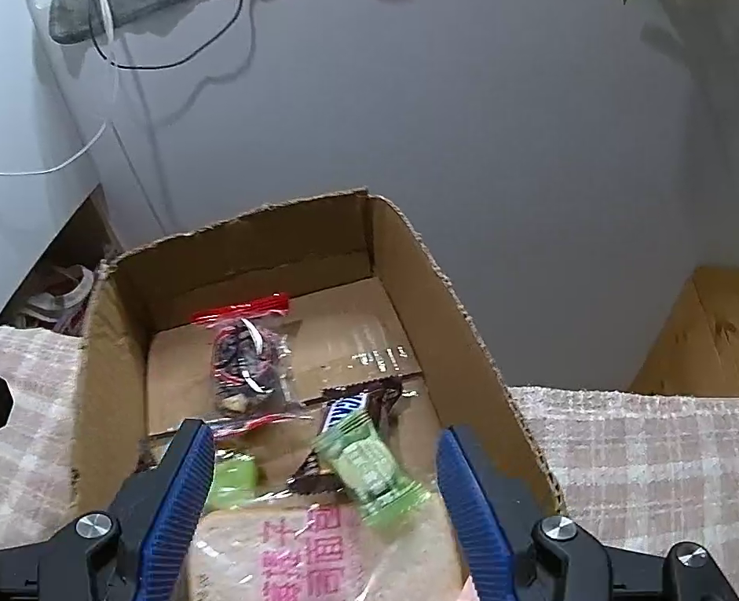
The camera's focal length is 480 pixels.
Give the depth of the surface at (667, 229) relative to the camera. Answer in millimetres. 606
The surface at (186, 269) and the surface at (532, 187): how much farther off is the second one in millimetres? 332
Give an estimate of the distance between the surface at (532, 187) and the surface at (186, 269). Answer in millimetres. 481
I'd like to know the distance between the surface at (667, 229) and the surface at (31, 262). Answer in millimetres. 917
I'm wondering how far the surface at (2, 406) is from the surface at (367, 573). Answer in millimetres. 132
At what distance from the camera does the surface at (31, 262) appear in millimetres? 563
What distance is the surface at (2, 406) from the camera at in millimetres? 112
